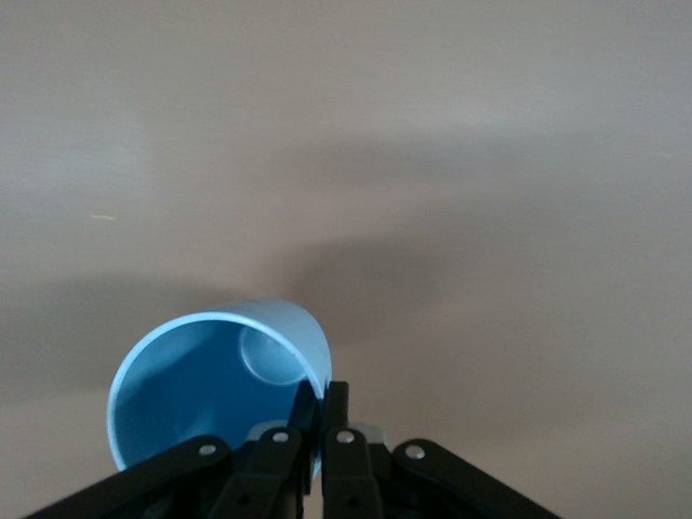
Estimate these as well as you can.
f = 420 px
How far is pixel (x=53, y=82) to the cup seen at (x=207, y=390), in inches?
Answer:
Approx. 8.0 in.
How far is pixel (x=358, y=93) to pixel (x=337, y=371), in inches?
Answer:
Approx. 8.1 in.
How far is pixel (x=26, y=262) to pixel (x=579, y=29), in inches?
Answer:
Approx. 16.3 in.
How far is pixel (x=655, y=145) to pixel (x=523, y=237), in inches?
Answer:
Approx. 5.5 in.
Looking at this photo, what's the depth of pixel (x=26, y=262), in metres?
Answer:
Approx. 0.262 m.
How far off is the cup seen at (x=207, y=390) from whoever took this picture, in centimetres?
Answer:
Approx. 19.5 cm.
